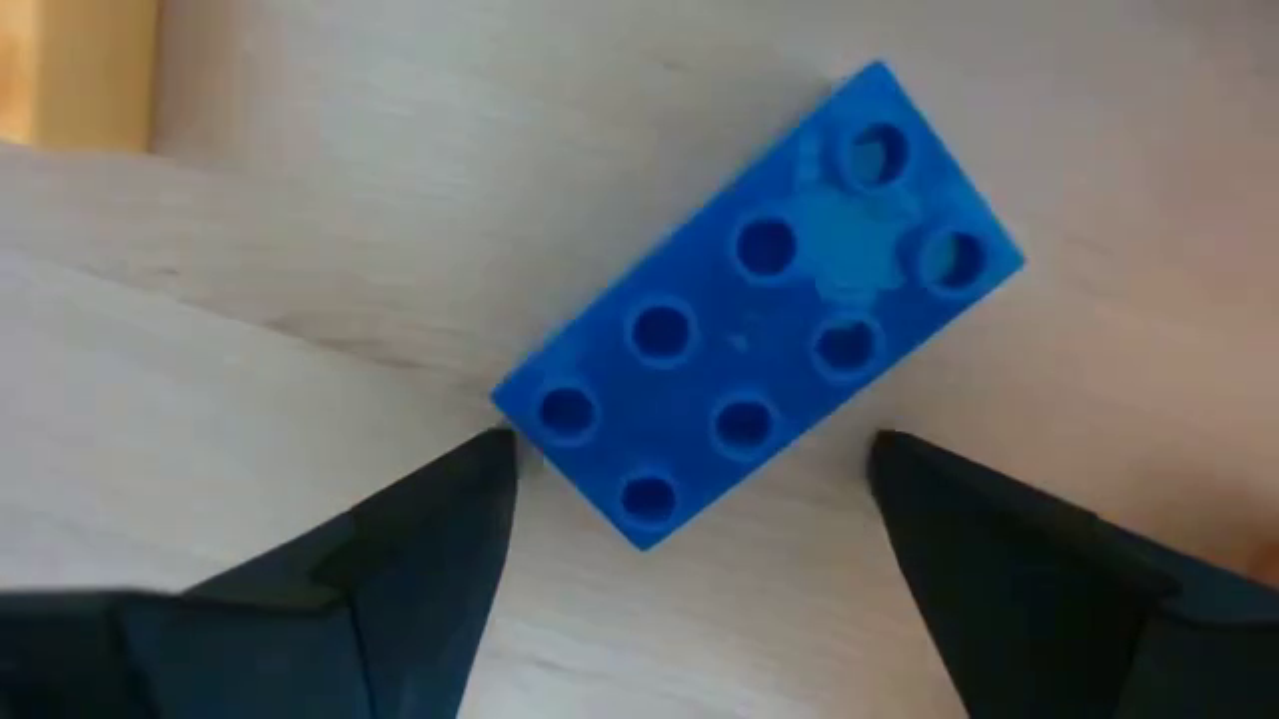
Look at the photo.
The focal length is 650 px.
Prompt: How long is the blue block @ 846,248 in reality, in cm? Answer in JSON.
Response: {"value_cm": 6.6}

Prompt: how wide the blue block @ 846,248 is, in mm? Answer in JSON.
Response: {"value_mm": 32}

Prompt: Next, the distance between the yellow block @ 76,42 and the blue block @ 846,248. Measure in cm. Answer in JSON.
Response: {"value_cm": 10.4}

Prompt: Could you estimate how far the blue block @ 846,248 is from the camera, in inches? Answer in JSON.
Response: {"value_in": 3.3}

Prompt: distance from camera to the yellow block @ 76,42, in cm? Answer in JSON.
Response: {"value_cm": 8.4}

